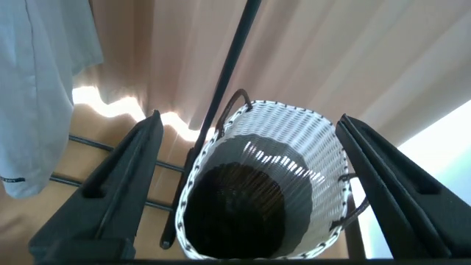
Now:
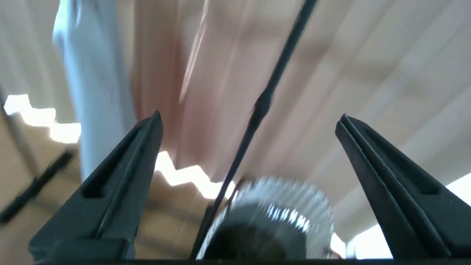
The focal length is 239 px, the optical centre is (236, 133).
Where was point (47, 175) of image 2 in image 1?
out of view
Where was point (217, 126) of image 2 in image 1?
[195, 49]
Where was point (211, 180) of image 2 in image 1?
[190, 127]
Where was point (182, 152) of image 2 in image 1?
[153, 93]
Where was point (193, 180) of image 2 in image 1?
[170, 123]
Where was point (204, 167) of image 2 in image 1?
[182, 111]
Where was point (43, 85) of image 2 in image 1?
out of view
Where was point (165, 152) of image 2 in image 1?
[132, 93]
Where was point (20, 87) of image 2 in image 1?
out of view
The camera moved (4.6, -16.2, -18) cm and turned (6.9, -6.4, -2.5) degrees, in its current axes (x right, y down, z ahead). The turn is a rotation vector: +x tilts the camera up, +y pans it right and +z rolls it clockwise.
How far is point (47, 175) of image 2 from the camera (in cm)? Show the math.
In image 1: out of view, so can't triangulate
Depth ≈ 101.2 cm
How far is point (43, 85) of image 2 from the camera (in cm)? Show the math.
In image 1: out of view, so can't triangulate
Depth ≈ 102.6 cm
